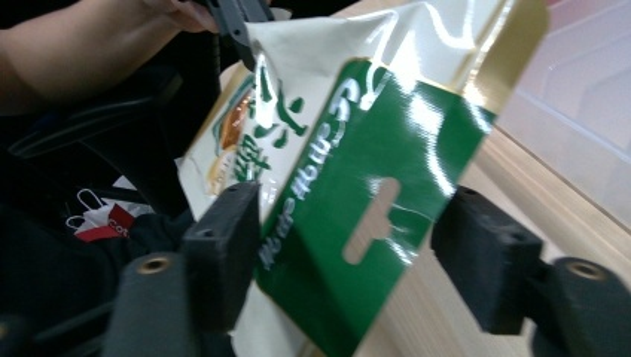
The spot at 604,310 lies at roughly 54 mm from the camera.
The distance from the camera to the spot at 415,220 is 88 mm.
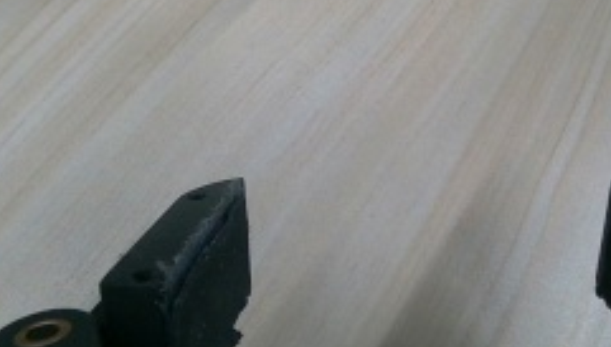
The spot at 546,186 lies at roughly 142 mm from the camera.
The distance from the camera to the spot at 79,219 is 138 mm.
